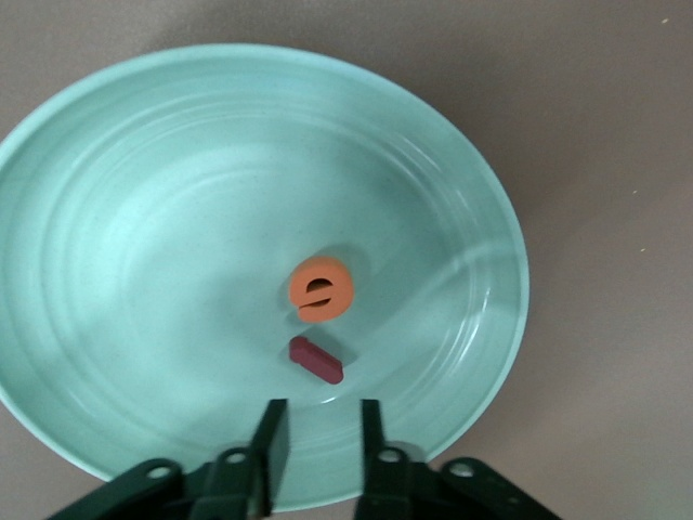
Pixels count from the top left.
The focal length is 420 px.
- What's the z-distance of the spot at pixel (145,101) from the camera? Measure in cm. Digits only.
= 12.5
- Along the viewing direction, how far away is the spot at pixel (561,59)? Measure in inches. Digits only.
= 5.7
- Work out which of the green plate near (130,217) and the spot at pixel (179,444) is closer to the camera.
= green plate near (130,217)
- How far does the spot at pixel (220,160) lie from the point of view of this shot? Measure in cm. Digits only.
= 14.4
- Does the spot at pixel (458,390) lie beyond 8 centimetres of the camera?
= yes
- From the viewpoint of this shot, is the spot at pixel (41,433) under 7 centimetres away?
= no
